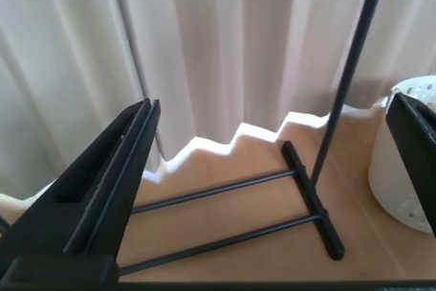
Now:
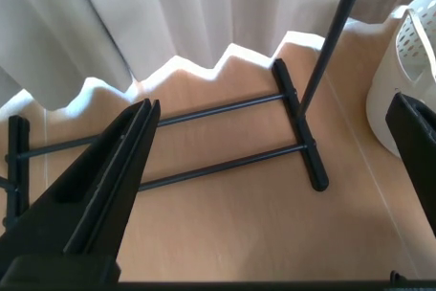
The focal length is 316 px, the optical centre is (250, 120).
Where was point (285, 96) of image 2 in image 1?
[295, 172]
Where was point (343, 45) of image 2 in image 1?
[341, 127]
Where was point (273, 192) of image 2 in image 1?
[292, 262]
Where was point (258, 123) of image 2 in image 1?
[272, 197]
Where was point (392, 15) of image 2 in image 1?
[377, 103]
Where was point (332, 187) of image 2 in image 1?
[348, 255]
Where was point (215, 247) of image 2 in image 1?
out of view
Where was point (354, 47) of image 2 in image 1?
[349, 129]
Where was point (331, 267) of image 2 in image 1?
out of view
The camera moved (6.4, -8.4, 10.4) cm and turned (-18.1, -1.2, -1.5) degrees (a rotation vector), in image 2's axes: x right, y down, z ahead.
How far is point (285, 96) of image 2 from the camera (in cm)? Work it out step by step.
Same point in image 1: (295, 172)
Lens distortion: small
With the camera's turn undone = (295, 172) rotated by (18.1, 1.2, 1.5) degrees = (302, 73)
Disparity in y = 73 - 96 = -23 px
Pixels from centre = 73 - 120 = -47 px
Depth = (focal length * move down - pixels from centre * move ahead) / disparity = (316 * (-8.4) - (-47) * 10.4) / (-23) = (-2654.4 - (-488.8)) / (-23) = -2165.6 / (-23) = 94.2 cm
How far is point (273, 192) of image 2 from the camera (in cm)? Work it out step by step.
Same point in image 1: (292, 262)
Lens distortion: small
With the camera's turn undone = (292, 262) rotated by (18.1, 1.2, 1.5) degrees = (293, 155)
Disparity in y = 155 - 192 = -37 px
Pixels from centre = 155 - 120 = 35 px
Depth = (focal length * move down - pixels from centre * move ahead) / disparity = (316 * (-8.4) - 35 * 10.4) / (-37) = (-2654.4 - 364) / (-37) = -3018.4 / (-37) = 81.6 cm
